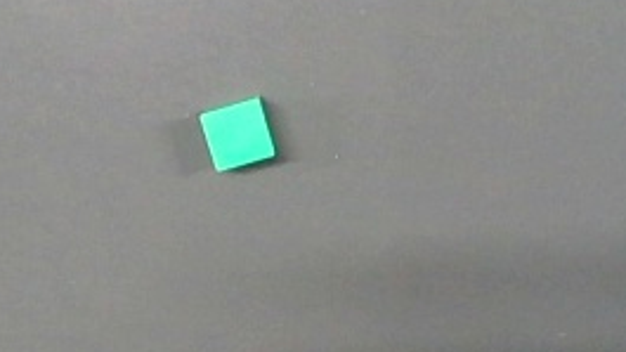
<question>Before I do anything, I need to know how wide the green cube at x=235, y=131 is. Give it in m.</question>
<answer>Just about 0.037 m.</answer>
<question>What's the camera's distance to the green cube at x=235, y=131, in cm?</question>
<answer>It's 54.9 cm away.</answer>
